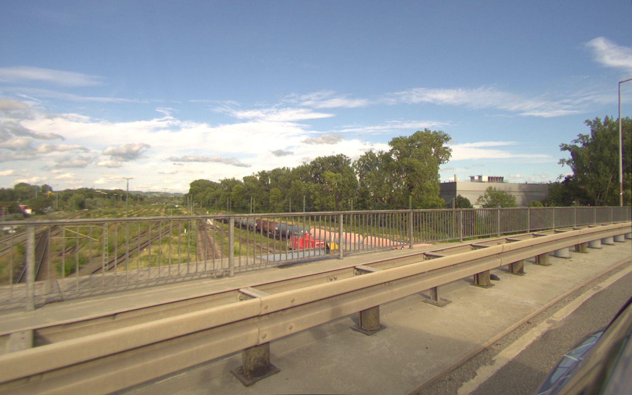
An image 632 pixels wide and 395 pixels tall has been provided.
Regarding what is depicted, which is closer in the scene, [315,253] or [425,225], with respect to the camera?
[425,225]

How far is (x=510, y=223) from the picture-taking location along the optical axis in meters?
11.8

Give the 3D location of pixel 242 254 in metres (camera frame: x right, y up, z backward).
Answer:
(-12.93, -10.94, -61.03)

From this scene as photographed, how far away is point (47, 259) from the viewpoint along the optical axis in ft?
182

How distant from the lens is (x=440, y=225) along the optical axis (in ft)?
30.1

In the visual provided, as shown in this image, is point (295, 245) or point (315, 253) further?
point (295, 245)

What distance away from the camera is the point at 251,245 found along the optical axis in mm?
73320

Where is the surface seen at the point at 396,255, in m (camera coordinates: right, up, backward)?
(12.45, -8.66, -47.83)

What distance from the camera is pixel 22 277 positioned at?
42.3m

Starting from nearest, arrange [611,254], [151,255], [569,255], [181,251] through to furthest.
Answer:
[569,255] → [611,254] → [151,255] → [181,251]

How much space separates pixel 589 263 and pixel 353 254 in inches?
1820

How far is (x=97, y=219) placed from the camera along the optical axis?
4.09 metres

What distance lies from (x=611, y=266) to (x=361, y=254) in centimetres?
4850

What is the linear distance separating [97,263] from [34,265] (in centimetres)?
860

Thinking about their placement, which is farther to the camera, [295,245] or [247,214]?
[295,245]

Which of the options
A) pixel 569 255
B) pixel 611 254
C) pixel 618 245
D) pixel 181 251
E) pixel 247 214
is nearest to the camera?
pixel 247 214

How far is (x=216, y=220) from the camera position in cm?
519

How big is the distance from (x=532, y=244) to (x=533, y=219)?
893cm

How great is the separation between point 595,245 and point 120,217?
450 inches

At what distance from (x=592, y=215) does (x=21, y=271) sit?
63.4 metres

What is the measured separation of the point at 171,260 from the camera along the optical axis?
162ft

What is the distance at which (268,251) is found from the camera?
212 feet

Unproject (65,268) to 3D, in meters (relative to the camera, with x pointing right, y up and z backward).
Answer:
(-32.65, -9.55, -43.40)
